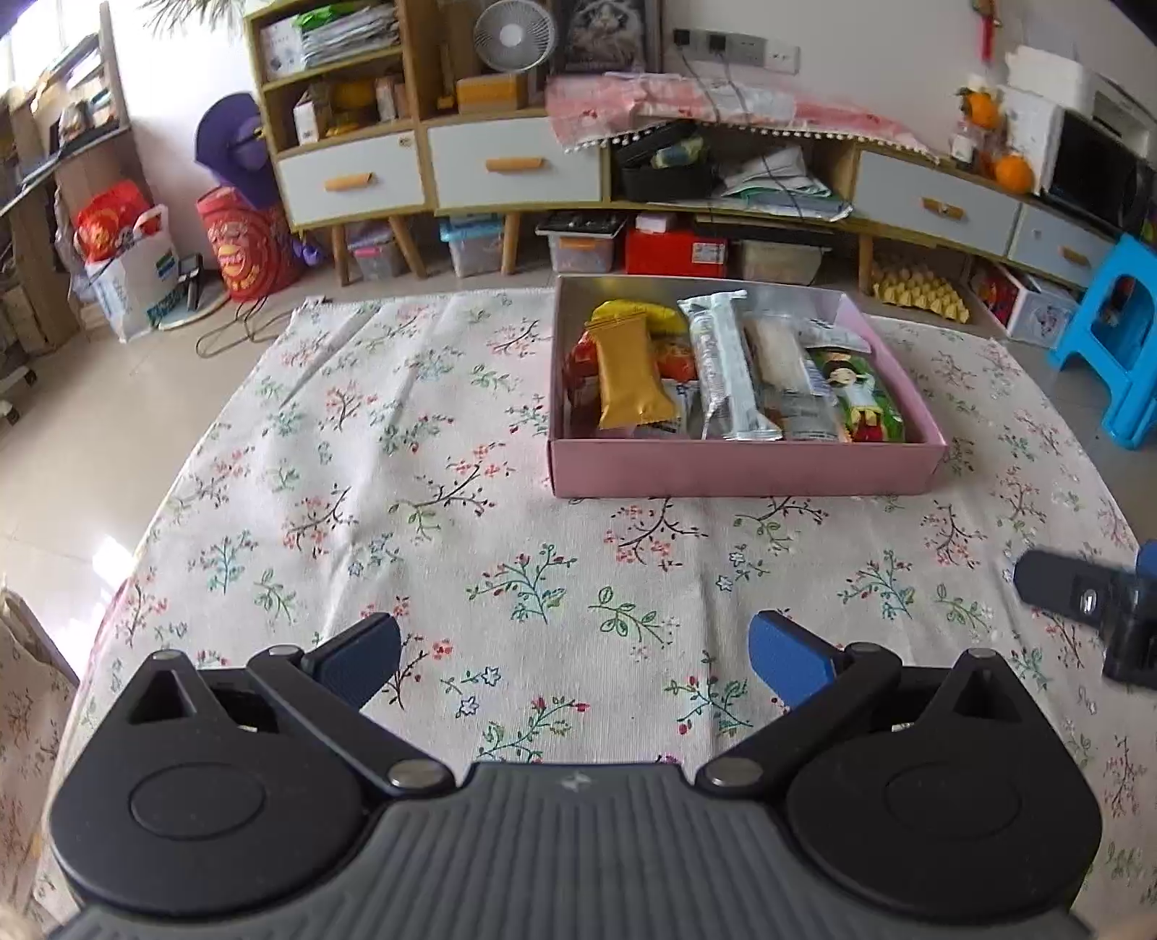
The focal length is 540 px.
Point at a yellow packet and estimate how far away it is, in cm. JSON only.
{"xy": [664, 321], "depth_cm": 34.5}
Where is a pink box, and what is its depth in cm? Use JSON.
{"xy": [600, 468], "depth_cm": 29.4}
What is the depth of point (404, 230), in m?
1.14
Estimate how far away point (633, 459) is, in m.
0.29
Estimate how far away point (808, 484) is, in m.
0.31
